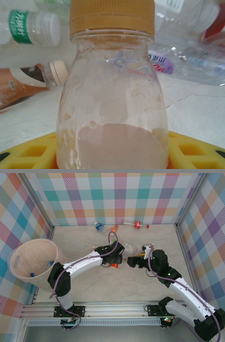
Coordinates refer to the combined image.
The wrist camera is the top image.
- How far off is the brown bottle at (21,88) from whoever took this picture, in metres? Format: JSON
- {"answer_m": 0.16}
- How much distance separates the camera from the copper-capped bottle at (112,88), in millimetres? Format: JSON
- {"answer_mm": 53}
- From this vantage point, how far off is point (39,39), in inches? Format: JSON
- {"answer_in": 7}
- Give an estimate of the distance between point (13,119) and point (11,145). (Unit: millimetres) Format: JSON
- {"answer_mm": 36}
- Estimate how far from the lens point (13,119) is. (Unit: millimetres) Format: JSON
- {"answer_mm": 195}
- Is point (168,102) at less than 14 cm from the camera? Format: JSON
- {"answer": false}
